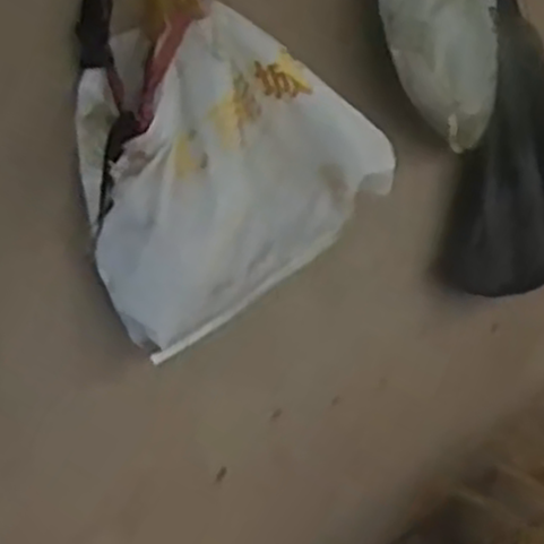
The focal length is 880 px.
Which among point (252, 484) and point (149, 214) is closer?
point (149, 214)

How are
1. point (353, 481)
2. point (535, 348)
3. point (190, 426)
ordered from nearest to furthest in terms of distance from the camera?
point (190, 426) < point (353, 481) < point (535, 348)

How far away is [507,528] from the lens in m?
1.57

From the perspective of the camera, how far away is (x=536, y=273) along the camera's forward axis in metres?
1.38

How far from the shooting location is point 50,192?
931 mm

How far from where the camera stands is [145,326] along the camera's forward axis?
35.55 inches

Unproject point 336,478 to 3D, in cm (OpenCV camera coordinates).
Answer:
(9.6, 30.6, 131.3)

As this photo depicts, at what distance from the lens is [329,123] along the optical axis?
1011mm

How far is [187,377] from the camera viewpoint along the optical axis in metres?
1.05

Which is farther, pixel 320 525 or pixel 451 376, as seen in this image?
pixel 451 376

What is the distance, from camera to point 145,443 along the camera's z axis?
1025 millimetres

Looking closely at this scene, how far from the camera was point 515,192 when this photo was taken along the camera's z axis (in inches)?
52.01

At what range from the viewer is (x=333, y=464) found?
4.270 ft

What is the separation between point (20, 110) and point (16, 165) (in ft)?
0.23

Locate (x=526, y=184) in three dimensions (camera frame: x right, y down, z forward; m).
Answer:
(0.381, -0.131, 1.309)

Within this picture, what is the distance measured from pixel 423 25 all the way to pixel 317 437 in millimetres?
585

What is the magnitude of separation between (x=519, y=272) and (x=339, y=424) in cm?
37.1

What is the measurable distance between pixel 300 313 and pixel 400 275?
20.9 centimetres

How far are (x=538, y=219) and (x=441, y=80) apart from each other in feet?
1.15

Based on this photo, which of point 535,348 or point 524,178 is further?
point 535,348

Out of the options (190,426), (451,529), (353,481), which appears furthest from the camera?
(451,529)

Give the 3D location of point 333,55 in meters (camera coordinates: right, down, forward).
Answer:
(0.080, -0.283, 1.148)

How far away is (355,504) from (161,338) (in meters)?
0.58
